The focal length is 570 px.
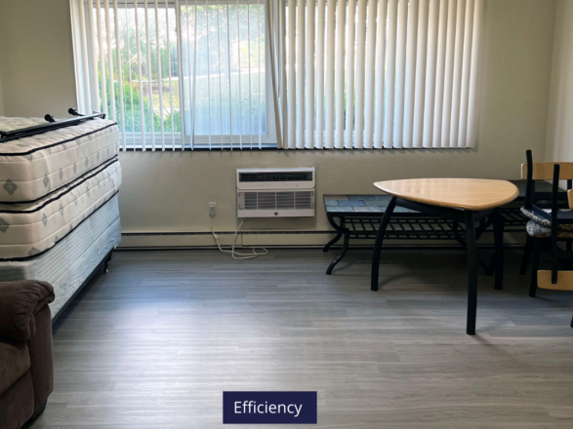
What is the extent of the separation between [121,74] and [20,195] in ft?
6.71

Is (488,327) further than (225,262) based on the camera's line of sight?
No

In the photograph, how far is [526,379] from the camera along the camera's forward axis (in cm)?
260

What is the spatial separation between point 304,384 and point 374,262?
1.34 m

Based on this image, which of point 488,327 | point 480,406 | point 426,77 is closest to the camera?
point 480,406

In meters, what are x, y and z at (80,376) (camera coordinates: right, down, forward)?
(-0.96, 0.75, 2.60)

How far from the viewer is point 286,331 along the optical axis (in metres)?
3.08

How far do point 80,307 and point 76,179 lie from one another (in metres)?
0.79

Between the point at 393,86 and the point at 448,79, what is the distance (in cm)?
42

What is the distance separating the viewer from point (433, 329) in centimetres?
313

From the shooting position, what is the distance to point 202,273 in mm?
4036

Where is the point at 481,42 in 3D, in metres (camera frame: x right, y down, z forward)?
(1.47, -1.30, 4.35)

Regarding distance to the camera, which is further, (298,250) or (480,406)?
(298,250)

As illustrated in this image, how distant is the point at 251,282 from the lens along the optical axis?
3.86 m

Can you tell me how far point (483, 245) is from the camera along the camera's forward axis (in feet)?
15.3

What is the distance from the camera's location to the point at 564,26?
4.22 meters

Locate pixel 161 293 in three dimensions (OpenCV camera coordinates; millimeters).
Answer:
(-808, 514, 3640)

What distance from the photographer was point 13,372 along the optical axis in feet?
6.59

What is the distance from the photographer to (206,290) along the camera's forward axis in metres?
3.71

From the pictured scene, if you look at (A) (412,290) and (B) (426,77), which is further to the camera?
(B) (426,77)

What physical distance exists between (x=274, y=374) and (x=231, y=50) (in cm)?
263

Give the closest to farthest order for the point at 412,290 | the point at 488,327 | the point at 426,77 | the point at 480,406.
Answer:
the point at 480,406 < the point at 488,327 < the point at 412,290 < the point at 426,77

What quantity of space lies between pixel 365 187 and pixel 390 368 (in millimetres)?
2114
